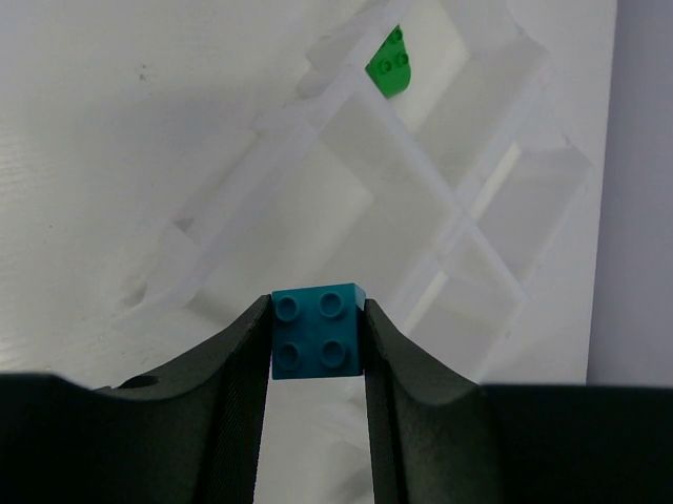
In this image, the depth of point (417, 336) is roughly 37.1 cm.
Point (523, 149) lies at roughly 41.3 cm from the camera.
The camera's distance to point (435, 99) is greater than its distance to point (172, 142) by 10.1 cm.
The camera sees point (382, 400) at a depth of 8.5 cm.
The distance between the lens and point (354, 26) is 23.9 cm.
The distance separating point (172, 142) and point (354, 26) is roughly 12.6 cm.
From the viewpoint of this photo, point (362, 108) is 21.2 cm away.
